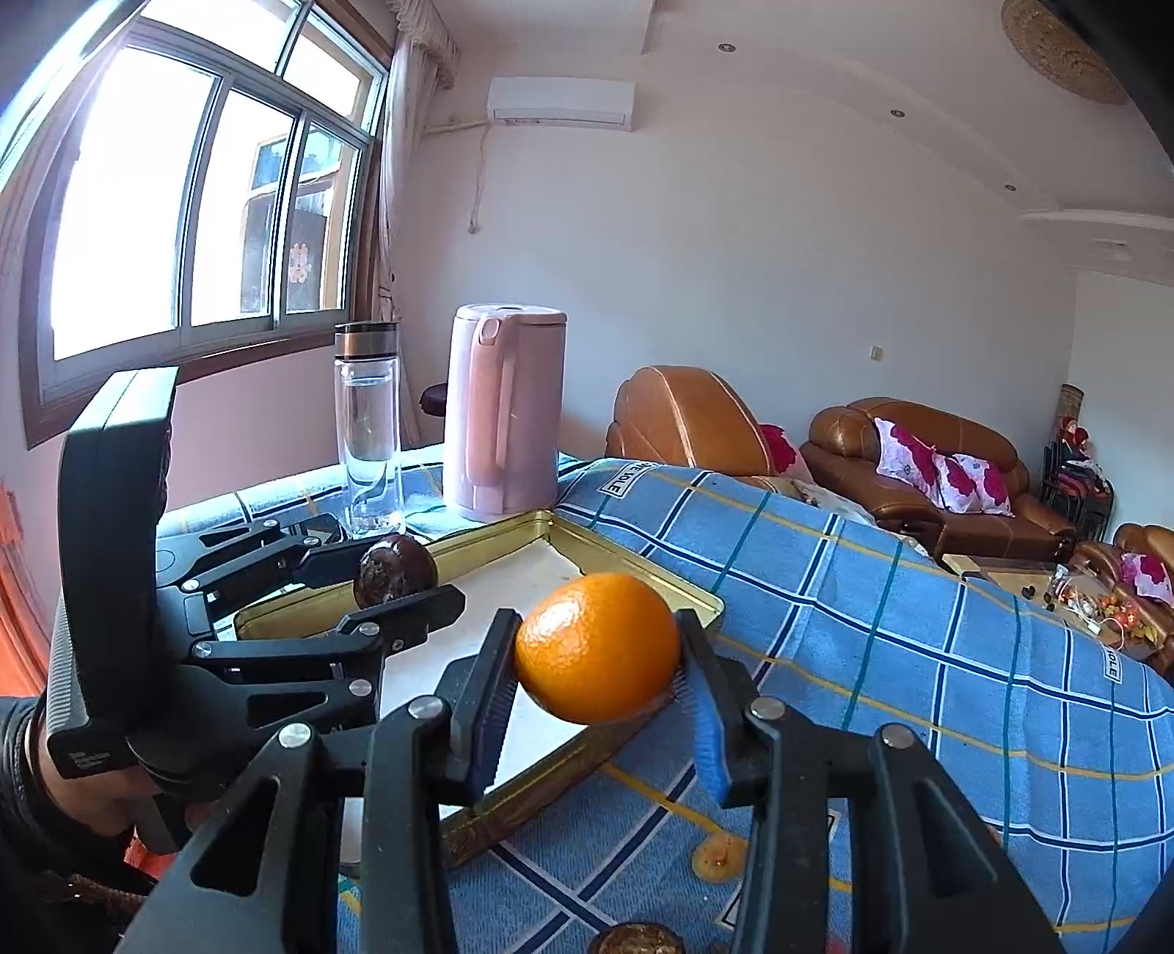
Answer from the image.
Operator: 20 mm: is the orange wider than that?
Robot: Yes
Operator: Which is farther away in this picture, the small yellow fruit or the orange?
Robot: small yellow fruit
